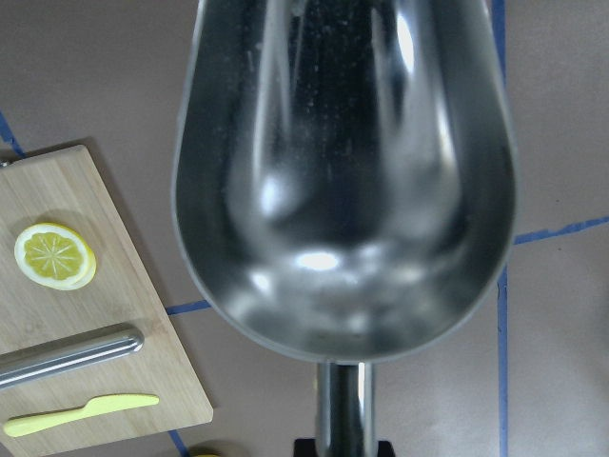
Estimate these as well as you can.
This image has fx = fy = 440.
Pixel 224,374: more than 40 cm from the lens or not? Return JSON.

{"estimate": true}

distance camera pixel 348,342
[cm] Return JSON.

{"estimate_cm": 14.8}

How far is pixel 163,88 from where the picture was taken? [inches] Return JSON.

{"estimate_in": 13.5}

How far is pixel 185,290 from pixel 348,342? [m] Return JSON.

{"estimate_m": 0.317}

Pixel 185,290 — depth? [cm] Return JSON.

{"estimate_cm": 43.5}

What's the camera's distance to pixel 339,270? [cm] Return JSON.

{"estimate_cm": 15.9}

